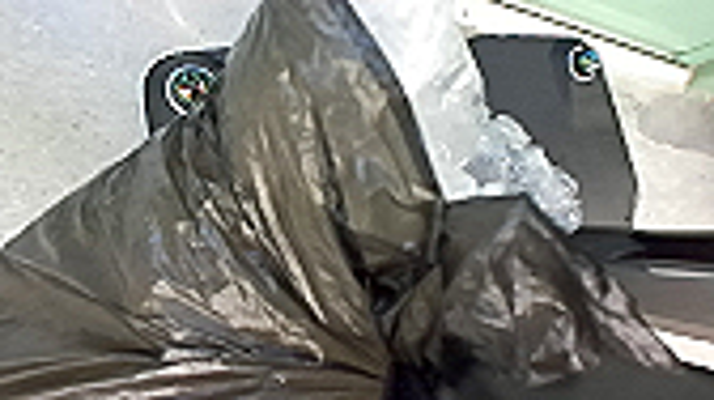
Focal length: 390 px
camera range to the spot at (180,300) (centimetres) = 13.0
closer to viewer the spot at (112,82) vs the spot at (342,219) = spot at (342,219)
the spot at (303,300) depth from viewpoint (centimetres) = 12.2
